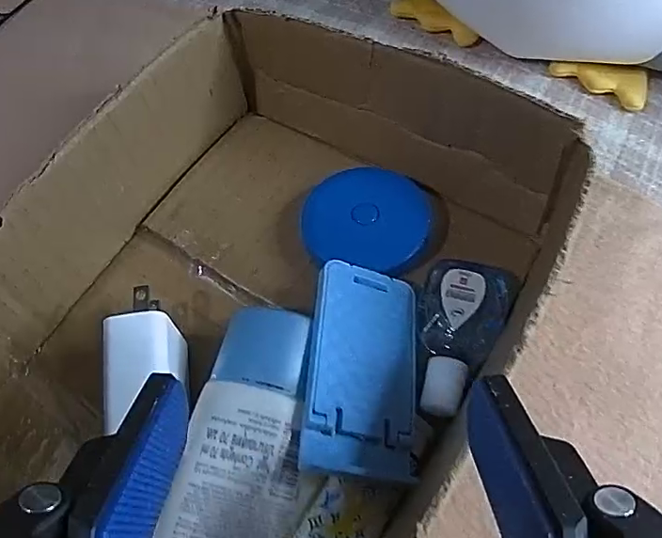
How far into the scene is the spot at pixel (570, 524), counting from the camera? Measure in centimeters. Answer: 7.0
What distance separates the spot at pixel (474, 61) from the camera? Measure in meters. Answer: 0.290
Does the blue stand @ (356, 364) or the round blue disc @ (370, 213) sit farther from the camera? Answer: round blue disc
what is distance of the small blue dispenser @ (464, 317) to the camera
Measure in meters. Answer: 0.189
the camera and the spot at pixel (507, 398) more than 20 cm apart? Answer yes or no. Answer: no
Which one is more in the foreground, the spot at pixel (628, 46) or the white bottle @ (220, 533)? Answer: white bottle @ (220, 533)
